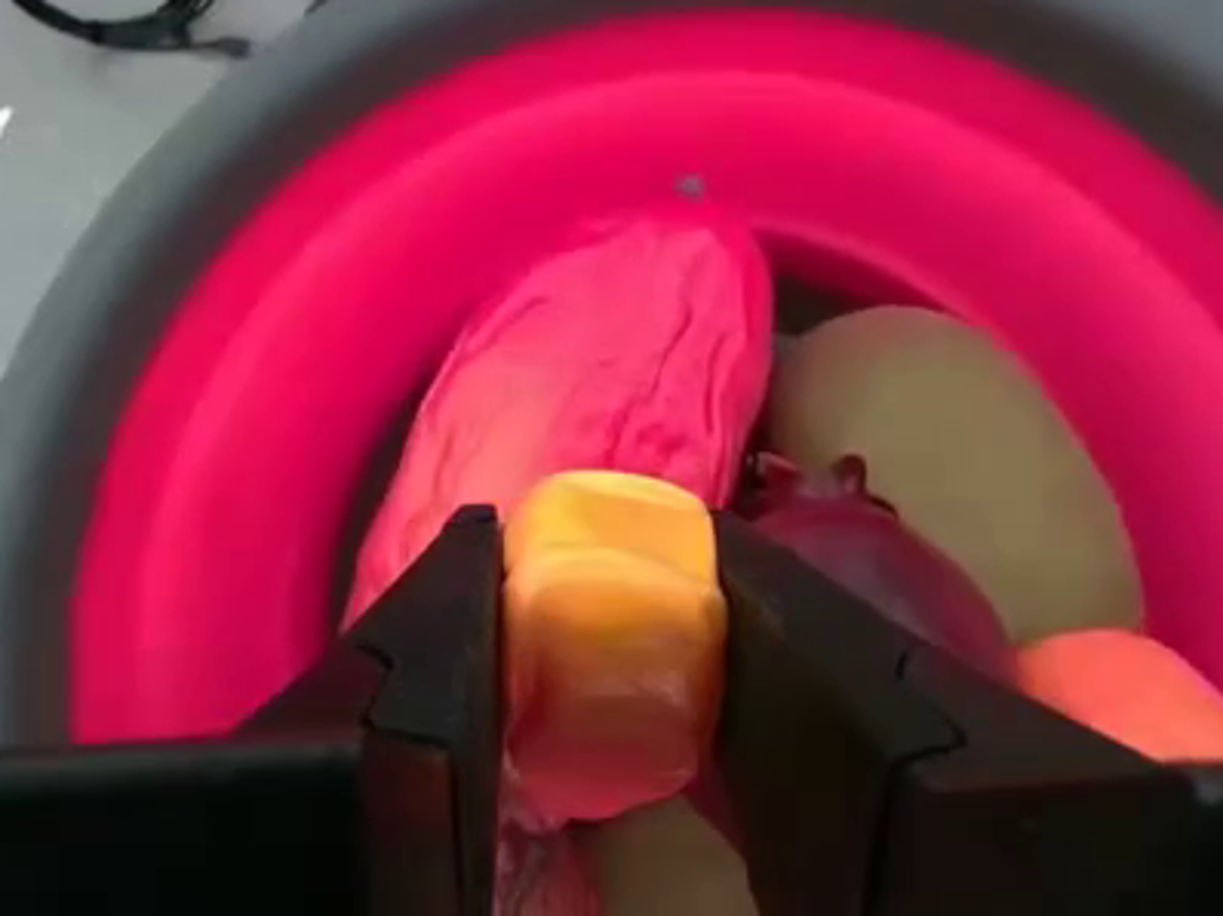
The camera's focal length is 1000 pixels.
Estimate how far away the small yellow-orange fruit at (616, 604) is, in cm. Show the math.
Actual span: about 3.3 cm
Edge pixels: (616, 474), (616, 816)
Apparent span = 816 - 474 = 342 px
Distance from the camera = focal length * actual span / apparent span = 1000 * 3.3 / 342 = 9.6 cm
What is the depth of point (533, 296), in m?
0.159
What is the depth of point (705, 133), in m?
0.166
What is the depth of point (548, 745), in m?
0.092
